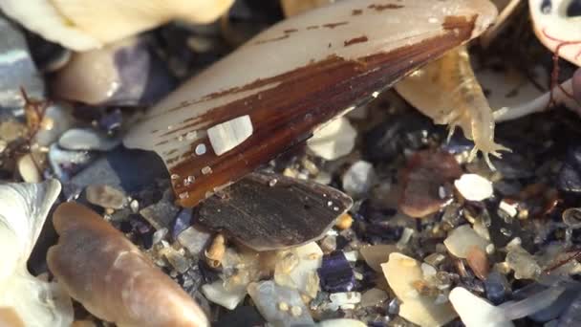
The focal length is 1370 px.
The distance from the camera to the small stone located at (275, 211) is 107mm.
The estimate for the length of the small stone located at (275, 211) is 12mm.
